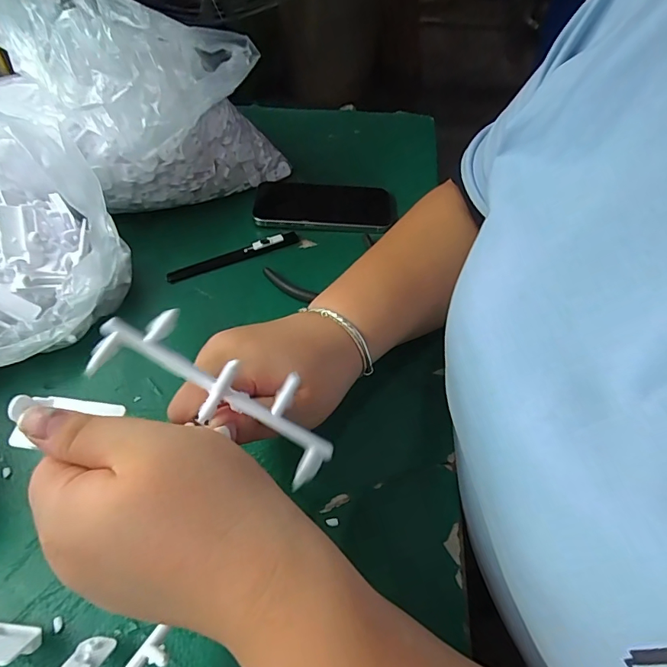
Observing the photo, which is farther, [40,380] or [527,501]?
[40,380]

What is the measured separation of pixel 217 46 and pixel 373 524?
40.6 centimetres

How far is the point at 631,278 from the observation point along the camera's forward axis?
184 mm

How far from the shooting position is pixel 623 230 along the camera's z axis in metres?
0.195

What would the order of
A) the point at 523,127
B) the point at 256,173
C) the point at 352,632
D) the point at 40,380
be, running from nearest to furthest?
the point at 352,632 → the point at 523,127 → the point at 40,380 → the point at 256,173

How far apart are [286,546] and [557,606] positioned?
102mm

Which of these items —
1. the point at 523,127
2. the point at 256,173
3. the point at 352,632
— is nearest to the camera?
the point at 352,632

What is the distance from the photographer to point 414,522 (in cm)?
28.1

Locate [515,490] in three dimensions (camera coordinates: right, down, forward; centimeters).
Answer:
(7.5, 6.5, 18.4)

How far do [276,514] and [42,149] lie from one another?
1.050ft

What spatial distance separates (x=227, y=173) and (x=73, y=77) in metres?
0.165

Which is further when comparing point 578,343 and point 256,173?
point 256,173

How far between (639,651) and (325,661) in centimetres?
9.6

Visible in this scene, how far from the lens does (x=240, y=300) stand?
0.407m

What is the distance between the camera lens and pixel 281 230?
0.468 meters

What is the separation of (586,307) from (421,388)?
0.574ft

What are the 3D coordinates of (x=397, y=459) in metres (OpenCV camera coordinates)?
(0.046, 0.089, 0.317)

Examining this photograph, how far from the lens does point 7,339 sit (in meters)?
0.307

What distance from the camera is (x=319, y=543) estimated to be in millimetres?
166

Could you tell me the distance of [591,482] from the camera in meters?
0.155

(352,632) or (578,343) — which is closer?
(352,632)

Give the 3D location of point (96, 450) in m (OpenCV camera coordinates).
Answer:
(-0.090, 0.045, 0.170)

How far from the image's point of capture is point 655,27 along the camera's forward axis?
0.650 feet
